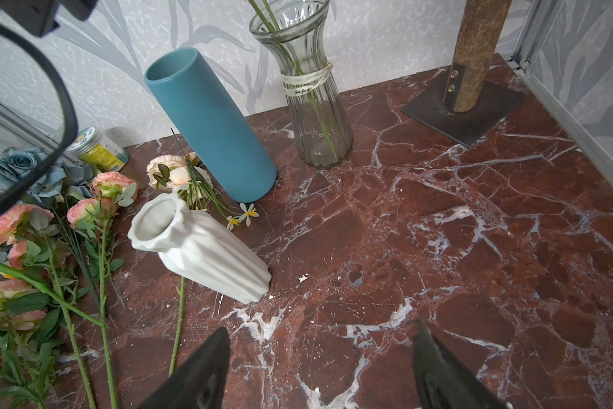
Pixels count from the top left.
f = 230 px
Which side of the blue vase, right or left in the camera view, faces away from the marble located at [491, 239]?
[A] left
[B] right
A
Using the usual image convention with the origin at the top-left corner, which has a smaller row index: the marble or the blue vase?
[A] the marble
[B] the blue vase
B
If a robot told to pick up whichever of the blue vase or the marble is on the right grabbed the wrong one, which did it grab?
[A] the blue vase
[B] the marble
A
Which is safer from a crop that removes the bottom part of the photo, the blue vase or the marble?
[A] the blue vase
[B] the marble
A
